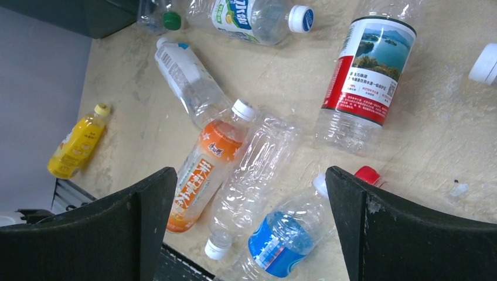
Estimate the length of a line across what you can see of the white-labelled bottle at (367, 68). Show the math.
Physical size ≈ 5.8 cm
Endpoints: (338, 58), (398, 80)
Size in pixels = √((398 − 338)² + (80 − 58)²) = 64 px
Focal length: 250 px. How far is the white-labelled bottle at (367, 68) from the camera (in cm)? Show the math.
Depth = focal length × physical size / size in pixels = 250 × 5.8 / 64 = 22.7 cm
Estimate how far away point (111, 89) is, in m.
0.618
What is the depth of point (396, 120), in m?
0.264
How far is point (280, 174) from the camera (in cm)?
31.3
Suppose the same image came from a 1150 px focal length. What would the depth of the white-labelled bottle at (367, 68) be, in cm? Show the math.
Depth = focal length × physical size / size in pixels = 1150 × 5.8 / 64 = 104.2 cm
